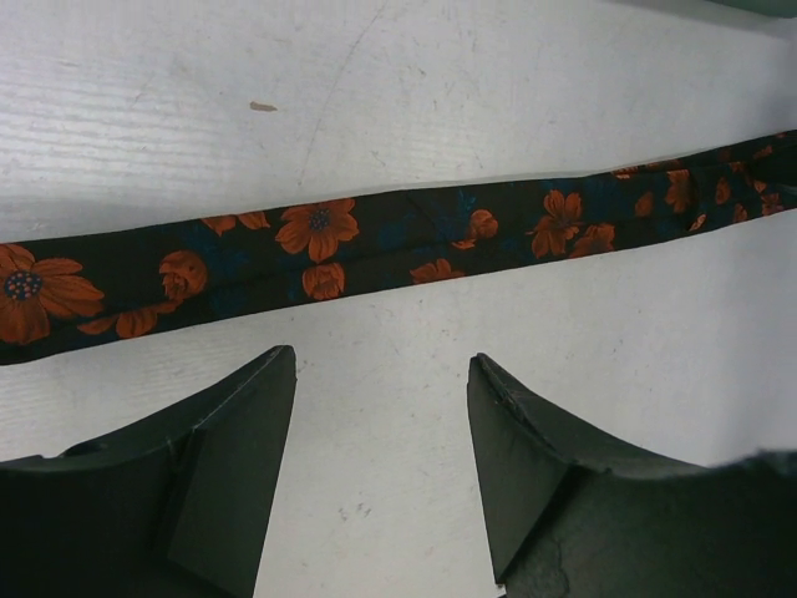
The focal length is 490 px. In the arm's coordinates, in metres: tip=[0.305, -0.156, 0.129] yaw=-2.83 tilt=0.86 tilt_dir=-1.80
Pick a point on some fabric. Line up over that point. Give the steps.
Fabric: at (95, 289)
Going straight down, the gripper lands at: (273, 302)
Gap right in the image ≈ -0.077 m
Gap up in the image ≈ 0.012 m
Image right, in the arm's axes = (cos(yaw), sin(yaw)) = (cos(-2.83), sin(-2.83)) = (-0.952, -0.307)
Image up, in the arm's axes = (-sin(yaw), cos(yaw)) = (0.307, -0.952)
Move = gap right × image right + gap up × image up = -0.077 × (-0.952, -0.307) + 0.012 × (0.307, -0.952) = (0.077, 0.012) m
New position = tip + move = (0.305, -0.156) + (0.077, 0.012) = (0.382, -0.144) m
Length of the move = √(0.077² + 0.012²) = 0.078 m
Already lined up (within 0.02 m)? 0.078 ≥ 0.02, so no
